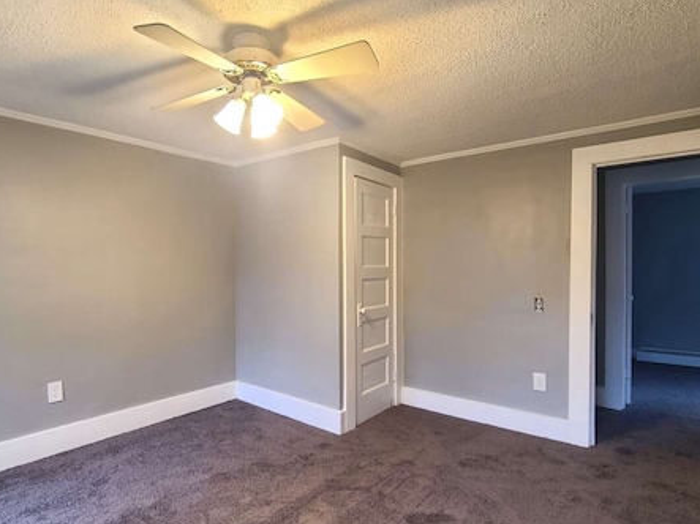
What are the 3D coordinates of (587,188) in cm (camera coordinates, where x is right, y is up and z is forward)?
(157, 50, 316)

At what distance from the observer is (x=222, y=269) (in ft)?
12.3

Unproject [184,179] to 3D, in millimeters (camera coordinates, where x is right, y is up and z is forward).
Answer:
(-1374, 681, 3406)

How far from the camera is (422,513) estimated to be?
222 cm

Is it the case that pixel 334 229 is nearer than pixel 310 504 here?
No

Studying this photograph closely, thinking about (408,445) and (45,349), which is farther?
(408,445)

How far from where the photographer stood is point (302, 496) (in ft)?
7.55

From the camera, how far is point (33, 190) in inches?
99.1

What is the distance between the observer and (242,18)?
5.18 ft

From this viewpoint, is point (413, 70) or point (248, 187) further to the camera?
point (248, 187)

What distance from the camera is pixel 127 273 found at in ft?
9.92

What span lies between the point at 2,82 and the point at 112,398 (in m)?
2.12

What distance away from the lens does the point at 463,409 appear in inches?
143

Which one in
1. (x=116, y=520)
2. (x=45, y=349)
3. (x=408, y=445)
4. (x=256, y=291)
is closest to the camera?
(x=116, y=520)

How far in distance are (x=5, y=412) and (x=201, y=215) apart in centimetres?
195

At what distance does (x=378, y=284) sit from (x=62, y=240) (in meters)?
2.37

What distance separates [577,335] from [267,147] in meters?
2.61

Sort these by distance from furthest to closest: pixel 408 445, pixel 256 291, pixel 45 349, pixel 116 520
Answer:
pixel 256 291 → pixel 408 445 → pixel 45 349 → pixel 116 520

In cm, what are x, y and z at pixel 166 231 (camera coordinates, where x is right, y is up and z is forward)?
(-147, 25, 329)

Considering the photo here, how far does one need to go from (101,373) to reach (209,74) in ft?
7.13

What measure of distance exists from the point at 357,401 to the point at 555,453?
4.36 ft

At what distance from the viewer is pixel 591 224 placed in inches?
124

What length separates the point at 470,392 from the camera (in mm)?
3629
